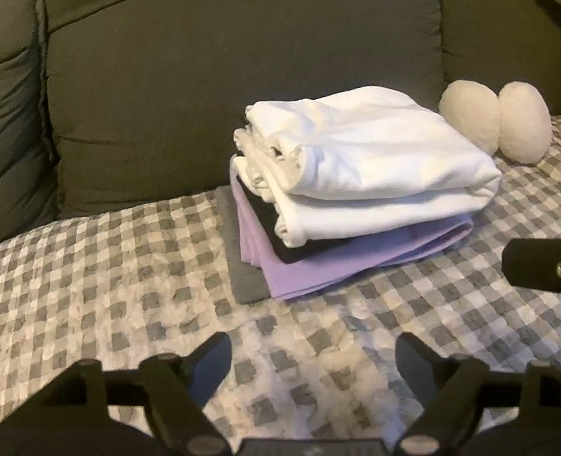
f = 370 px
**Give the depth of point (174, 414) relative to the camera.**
68 mm

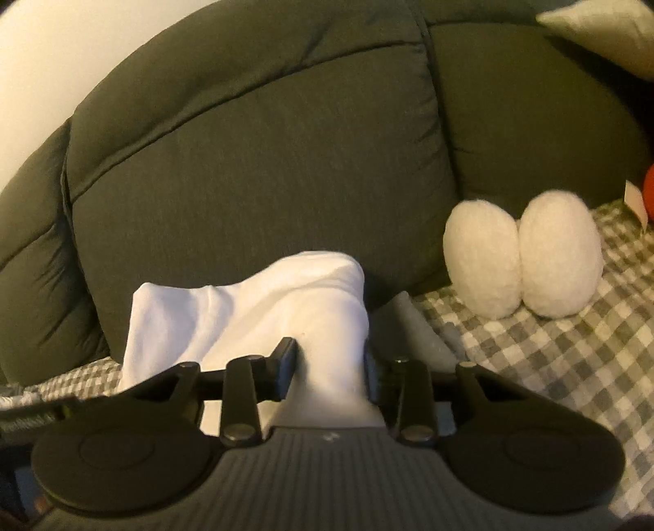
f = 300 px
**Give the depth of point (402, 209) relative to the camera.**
282 mm

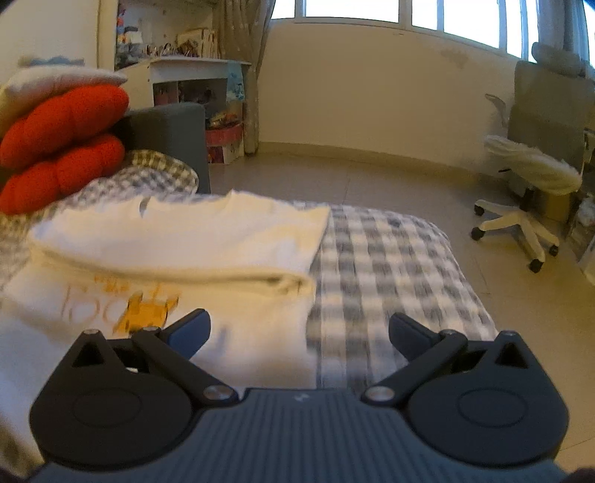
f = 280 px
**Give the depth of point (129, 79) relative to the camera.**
943 mm

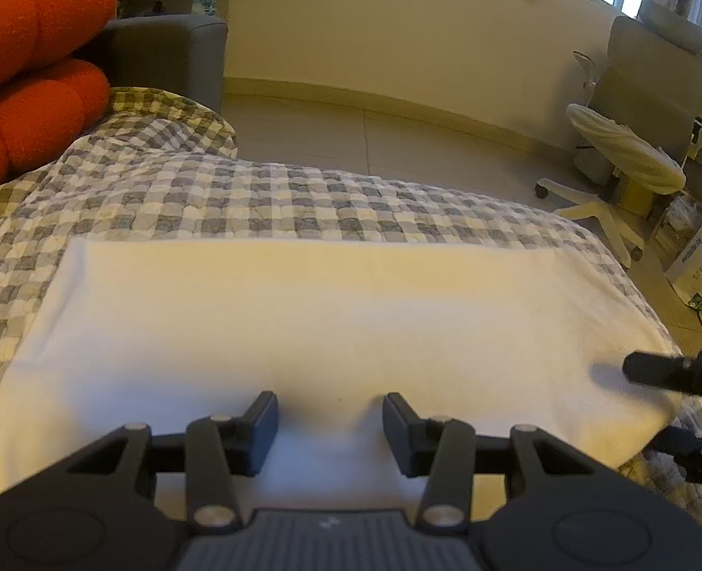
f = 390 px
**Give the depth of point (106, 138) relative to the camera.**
361 mm

